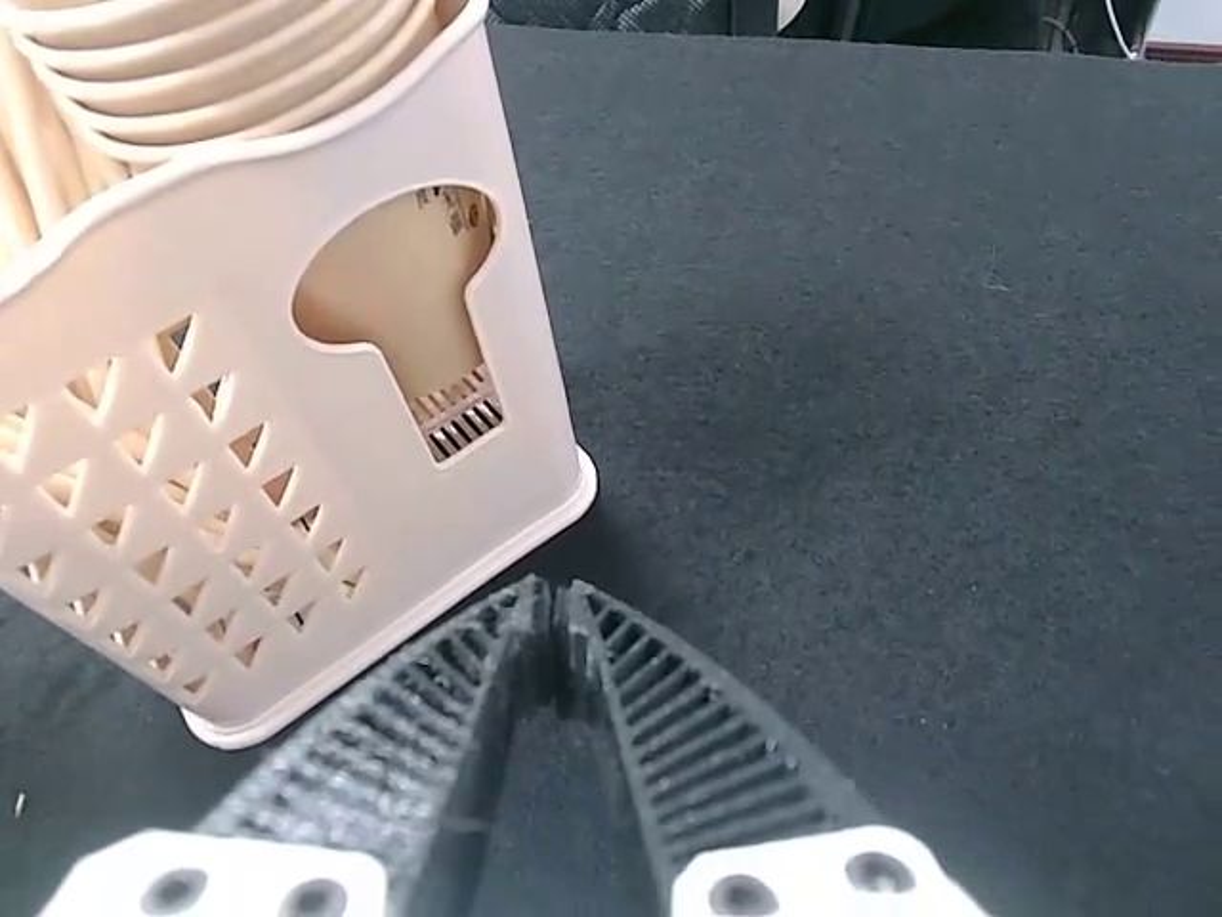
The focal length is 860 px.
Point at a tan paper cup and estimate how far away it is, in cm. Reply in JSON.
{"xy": [277, 56], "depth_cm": 14.0}
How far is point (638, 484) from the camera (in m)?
0.27
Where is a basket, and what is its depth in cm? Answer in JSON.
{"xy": [337, 507], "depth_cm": 20.8}
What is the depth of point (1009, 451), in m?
0.25
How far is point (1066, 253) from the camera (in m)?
0.29
